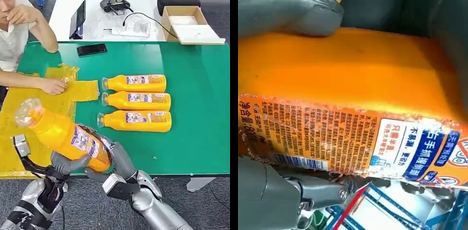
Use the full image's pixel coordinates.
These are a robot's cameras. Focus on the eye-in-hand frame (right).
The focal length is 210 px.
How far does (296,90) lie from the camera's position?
91 mm

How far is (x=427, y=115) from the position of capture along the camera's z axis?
93 mm

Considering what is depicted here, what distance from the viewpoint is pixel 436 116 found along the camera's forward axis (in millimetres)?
93

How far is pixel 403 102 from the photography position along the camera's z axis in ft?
0.30
